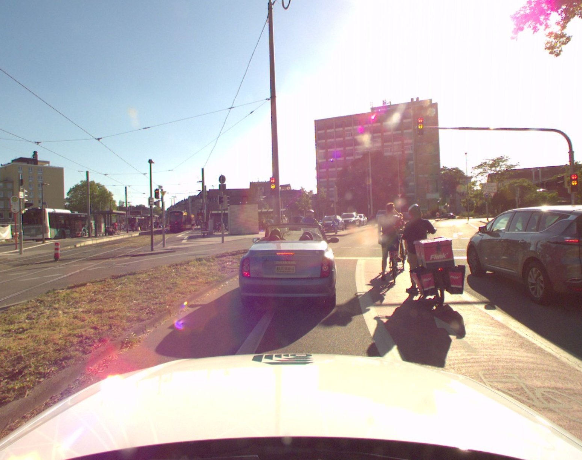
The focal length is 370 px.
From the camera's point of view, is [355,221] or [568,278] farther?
[355,221]

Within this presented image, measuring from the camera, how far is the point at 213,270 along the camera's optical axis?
31.9 feet

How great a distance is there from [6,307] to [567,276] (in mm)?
9634

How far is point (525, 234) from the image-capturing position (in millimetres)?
6806

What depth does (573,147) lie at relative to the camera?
17039 millimetres

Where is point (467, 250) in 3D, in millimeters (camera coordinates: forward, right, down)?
(9706, 4545, 494)

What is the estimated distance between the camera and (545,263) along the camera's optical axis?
6.10 m

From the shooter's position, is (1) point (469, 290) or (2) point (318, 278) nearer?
(2) point (318, 278)

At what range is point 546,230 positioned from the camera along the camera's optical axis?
629 centimetres

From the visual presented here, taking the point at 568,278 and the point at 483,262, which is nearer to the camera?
the point at 568,278

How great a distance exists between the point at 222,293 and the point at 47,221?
3351 centimetres

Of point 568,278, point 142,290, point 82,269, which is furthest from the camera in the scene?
point 82,269

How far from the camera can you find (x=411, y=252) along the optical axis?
7.32 meters

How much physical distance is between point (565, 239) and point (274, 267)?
179 inches

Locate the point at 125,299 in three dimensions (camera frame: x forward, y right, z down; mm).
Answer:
(6447, -2969, 1218)

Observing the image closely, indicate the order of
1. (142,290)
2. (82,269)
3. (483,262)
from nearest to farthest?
1. (142,290)
2. (483,262)
3. (82,269)

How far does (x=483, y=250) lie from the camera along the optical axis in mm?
8714

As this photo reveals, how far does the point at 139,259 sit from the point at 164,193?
7538mm

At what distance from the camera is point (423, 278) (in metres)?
6.25

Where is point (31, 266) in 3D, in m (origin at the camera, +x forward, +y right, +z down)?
(14.14, -10.35, 1.43)

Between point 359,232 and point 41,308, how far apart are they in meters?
26.3

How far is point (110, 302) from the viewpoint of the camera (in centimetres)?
622

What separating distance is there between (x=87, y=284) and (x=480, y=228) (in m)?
9.01
